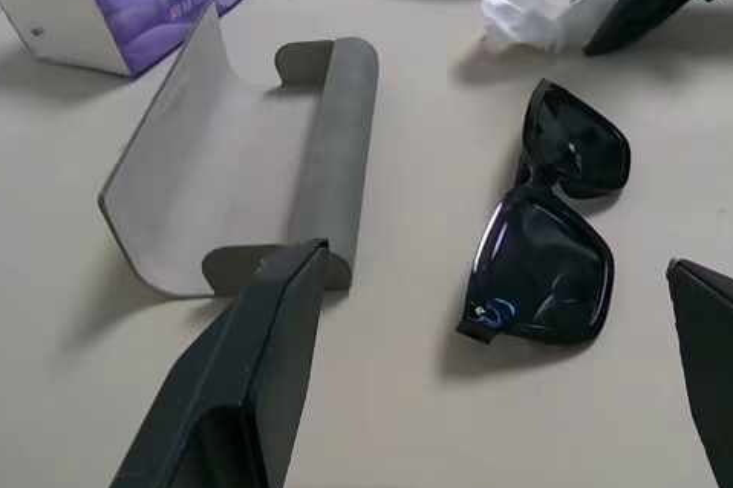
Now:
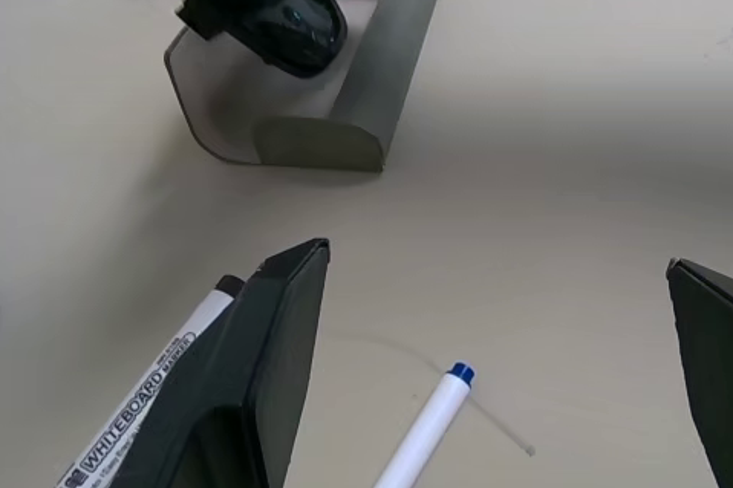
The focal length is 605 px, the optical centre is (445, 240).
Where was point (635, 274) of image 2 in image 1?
[633, 371]
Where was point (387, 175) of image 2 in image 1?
[356, 294]
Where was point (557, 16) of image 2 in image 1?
[500, 98]
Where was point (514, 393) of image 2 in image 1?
out of view
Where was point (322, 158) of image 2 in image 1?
hidden
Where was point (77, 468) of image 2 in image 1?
out of view
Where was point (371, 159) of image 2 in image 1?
[335, 279]
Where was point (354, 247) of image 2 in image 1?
[331, 380]
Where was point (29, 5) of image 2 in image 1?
out of view
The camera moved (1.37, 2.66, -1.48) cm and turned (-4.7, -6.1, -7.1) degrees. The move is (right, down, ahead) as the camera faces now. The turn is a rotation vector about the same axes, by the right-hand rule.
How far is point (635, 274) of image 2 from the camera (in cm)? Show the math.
Same point in image 1: (633, 371)
Lens distortion: small
Corrected for the turn = (633, 371) rotated by (4.7, 6.1, 7.1) degrees = (687, 351)
Shift in y = 351 - 274 = 77 px
Pixels from centre = 351 - 240 = 111 px
Depth = (focal length · move down - pixels from centre · move ahead) / shift = (605 · 2.66 - 111 · (-1.48)) / 77 = (1609.3 - (-164.28)) / 77 = 1773.58 / 77 = 23.0 cm
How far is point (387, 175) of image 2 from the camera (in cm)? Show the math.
Same point in image 1: (356, 294)
Lens distortion: small
Corrected for the turn = (356, 294) rotated by (4.7, 6.1, 7.1) degrees = (418, 237)
Shift in y = 237 - 175 = 62 px
Pixels from centre = 237 - 240 = -3 px
Depth = (focal length · move down - pixels from centre · move ahead) / shift = (605 · 2.66 - (-3) · (-1.48)) / 62 = (1609.3 - 4.44) / 62 = 1604.86 / 62 = 25.9 cm
